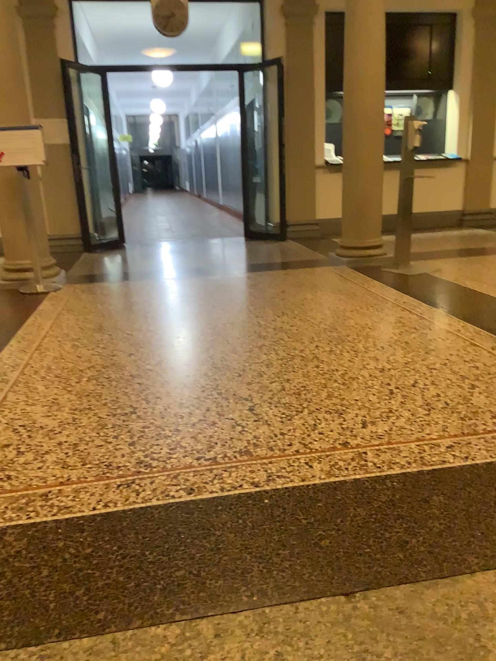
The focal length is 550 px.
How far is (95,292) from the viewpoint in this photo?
4.64 metres

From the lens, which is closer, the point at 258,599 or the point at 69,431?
the point at 258,599

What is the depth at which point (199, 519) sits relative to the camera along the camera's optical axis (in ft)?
5.07

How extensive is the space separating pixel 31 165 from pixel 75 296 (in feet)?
3.83

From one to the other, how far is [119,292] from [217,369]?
2.13 m

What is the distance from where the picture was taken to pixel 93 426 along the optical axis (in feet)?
7.10

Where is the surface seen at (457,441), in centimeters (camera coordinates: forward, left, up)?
(193, -74, -42)

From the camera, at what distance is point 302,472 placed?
1.78m

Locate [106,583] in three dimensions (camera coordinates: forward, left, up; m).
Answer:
(1.32, 0.34, -0.63)

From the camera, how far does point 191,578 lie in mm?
1325

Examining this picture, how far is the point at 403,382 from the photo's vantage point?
2477 millimetres

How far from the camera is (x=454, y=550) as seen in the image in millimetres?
1375

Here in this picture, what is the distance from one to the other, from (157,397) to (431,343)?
5.06ft

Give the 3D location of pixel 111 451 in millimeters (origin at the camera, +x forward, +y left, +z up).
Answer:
(1955, 485, -459)

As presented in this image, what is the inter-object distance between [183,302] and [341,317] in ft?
4.10

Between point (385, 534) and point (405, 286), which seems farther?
point (405, 286)

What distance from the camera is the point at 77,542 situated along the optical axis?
1475 millimetres

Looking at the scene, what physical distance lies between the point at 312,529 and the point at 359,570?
189 millimetres

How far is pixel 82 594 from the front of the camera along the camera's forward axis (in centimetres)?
130

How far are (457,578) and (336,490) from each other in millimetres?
449

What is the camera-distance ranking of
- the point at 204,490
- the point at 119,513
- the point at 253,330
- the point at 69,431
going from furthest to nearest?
the point at 253,330, the point at 69,431, the point at 204,490, the point at 119,513

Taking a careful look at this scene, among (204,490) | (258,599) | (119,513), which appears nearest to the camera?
(258,599)

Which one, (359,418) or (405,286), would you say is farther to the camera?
(405,286)
